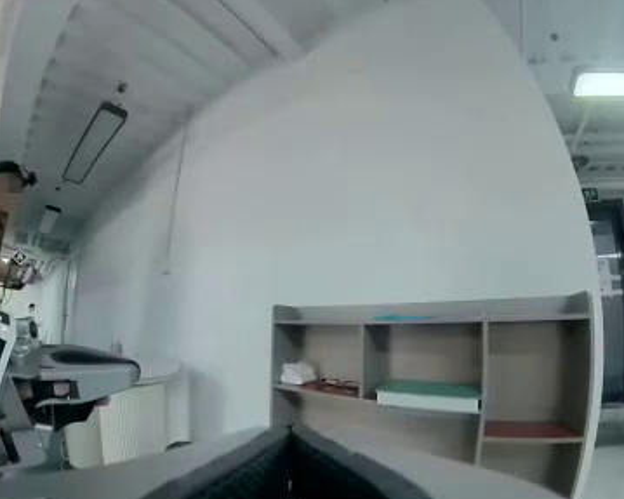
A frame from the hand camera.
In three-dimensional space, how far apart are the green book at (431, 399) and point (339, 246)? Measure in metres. Best guess: 0.566 meters.
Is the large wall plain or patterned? The large wall is plain white with no pattern.
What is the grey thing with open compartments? It is a shelf unit.
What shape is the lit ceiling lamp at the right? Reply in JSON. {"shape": "rectangular"}
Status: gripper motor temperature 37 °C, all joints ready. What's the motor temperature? 37 °C
